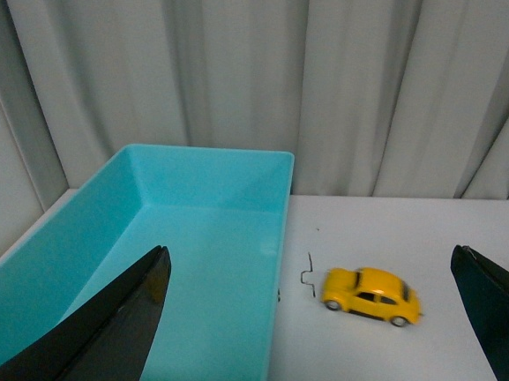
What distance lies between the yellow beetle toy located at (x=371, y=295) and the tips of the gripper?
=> 304 millimeters
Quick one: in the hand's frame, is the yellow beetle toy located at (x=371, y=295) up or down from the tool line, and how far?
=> down 226 millimeters
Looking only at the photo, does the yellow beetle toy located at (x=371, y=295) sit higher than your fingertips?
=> no
